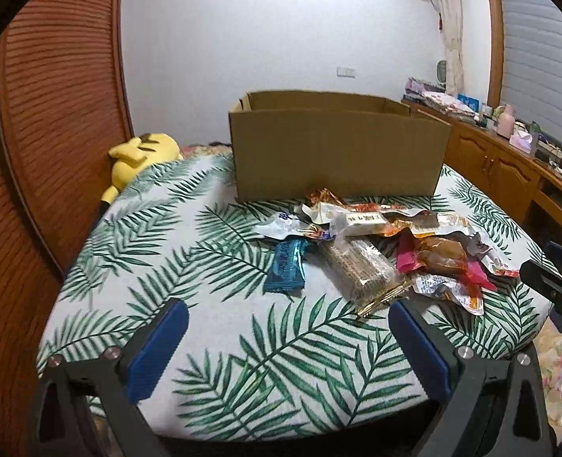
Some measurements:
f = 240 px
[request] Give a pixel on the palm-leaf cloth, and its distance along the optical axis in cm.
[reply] (220,347), 16 centimeters
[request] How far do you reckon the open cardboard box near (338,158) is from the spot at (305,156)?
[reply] Best guess: 4 centimeters.
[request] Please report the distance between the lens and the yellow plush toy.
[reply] 81 centimeters.
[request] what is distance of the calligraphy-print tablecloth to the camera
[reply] No calligraphy-print tablecloth in view, so I can't say.
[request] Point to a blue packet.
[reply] (286,266)
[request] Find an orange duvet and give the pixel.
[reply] The camera can't see the orange duvet from here.
